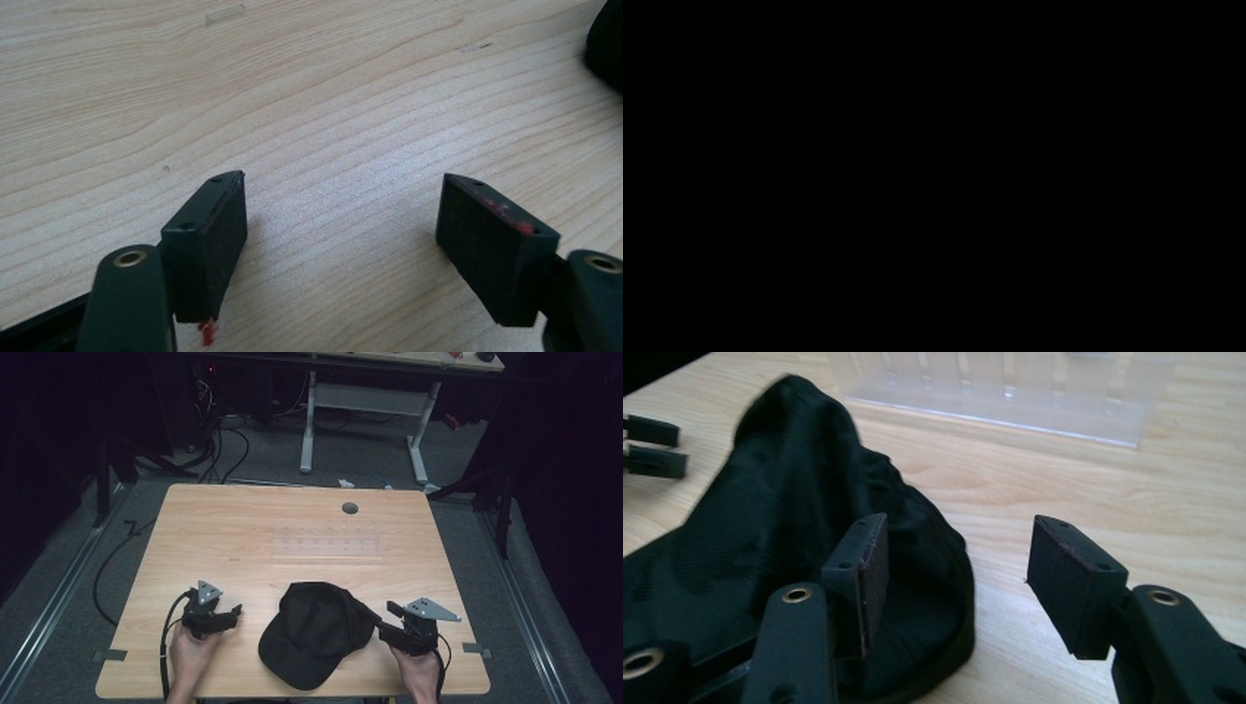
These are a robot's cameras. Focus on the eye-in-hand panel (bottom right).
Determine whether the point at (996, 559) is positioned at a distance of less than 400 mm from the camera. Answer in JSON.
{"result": true}
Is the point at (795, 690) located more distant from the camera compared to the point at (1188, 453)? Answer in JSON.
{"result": false}
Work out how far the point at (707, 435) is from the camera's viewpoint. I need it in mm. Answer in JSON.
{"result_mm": 345}
